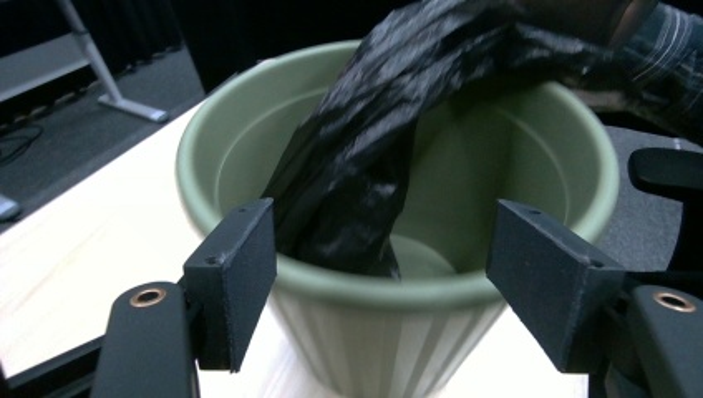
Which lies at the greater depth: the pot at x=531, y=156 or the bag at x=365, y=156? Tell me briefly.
Looks like the pot.
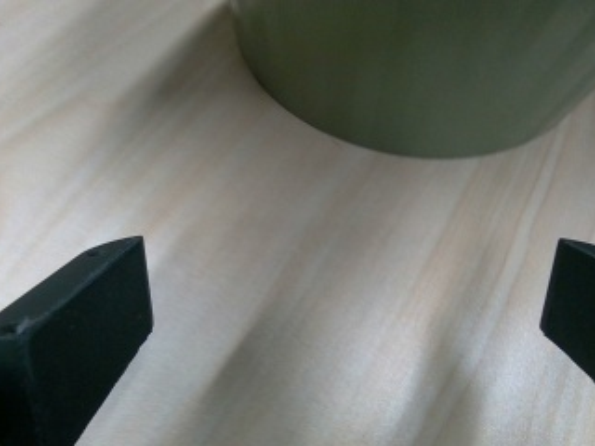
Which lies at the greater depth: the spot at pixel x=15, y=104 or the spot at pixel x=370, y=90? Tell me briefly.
Looks like the spot at pixel x=15, y=104.
